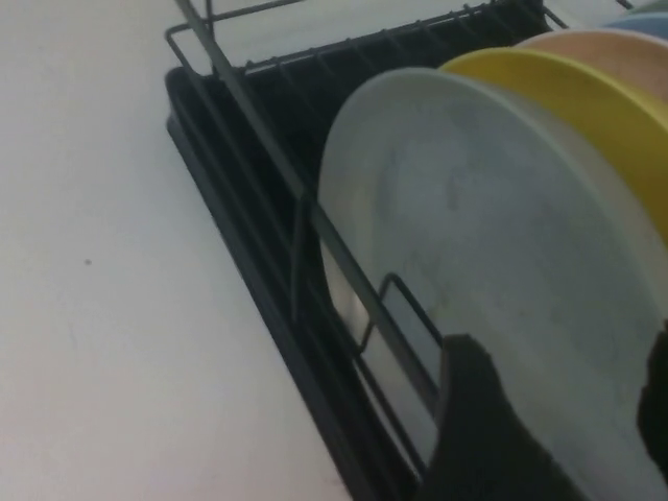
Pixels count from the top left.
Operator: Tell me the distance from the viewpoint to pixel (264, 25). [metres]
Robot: Depth: 0.527 m.
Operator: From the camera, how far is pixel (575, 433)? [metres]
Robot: It's about 0.198 m away.
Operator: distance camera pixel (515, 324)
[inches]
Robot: Roughly 8.3 in from the viewpoint.
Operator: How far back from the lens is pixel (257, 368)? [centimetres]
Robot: Around 34.6 cm.
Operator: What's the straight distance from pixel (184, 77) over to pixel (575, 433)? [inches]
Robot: 12.8 in or so.
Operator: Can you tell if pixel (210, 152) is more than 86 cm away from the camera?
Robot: no
